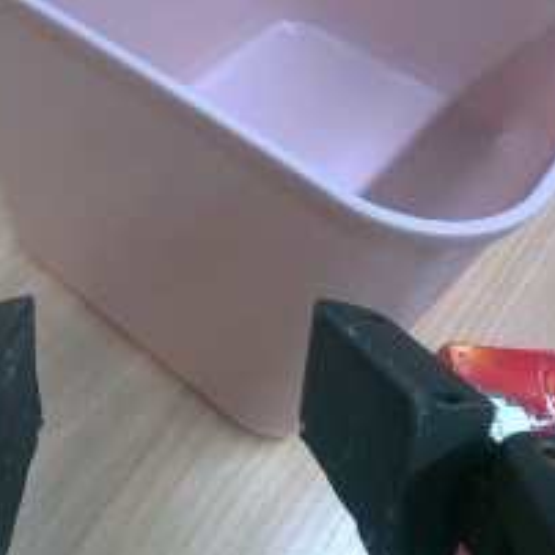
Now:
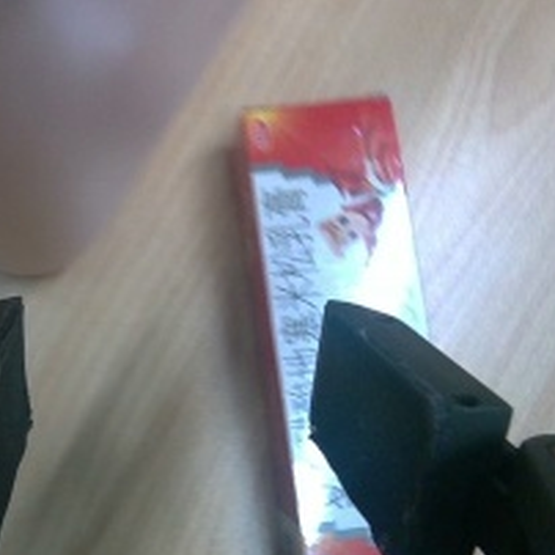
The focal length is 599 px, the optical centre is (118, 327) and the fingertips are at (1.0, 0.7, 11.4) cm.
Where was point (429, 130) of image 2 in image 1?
out of view
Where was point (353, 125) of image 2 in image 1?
[534, 368]
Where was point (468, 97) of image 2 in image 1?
out of view
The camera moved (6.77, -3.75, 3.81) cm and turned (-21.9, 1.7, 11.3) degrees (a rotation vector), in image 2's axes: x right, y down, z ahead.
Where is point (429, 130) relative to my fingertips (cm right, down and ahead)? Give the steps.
Same point in image 1: out of view, so can't triangulate
Estimated depth ≈ 17.7 cm
Right of the camera = (x - centre x) * depth / focal length = (429 - 118) * 17.7 / 599 = 9.2 cm
Down from the camera = (y - centre y) * depth / focal length = (130 - 327) * 17.7 / 599 = -5.8 cm
From the fingertips = (right, down, depth) - fingertips = (9.2, -5.8, 17.7) - (1.0, 0.7, 11.4) = (8.2, -6.5, 6.3) cm
Is that point where the fingertips would close? no
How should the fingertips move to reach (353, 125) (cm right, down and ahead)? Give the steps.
Same point in image 1: (534, 368)
Lens distortion: small
Without the rotation = (534, 368) rotated by (21.9, -1.7, -11.3) degrees = (515, 48)
Disparity in x = 515 - 353 = 162 px
Pixels from centre = 515 - 118 = 397 px
Depth = (focal length * move right - pixels from centre * move ahead) / disparity = (599 * 6.77 - 397 * 3.81) / 162 = (4055.23 - 1512.57) / 162 = 2542.66 / 162 = 15.7 cm
Right of the camera = (x - centre x) * depth / focal length = (353 - 118) * 15.7 / 599 = 6.2 cm
Down from the camera = (y - centre y) * depth / focal length = (125 - 327) * 15.7 / 599 = -5.3 cm
From the fingertips = (right, down, depth) - fingertips = (6.2, -5.3, 15.7) - (1.0, 0.7, 11.4) = (5.2, -6.0, 4.3) cm
Is that point where the fingertips would close? no
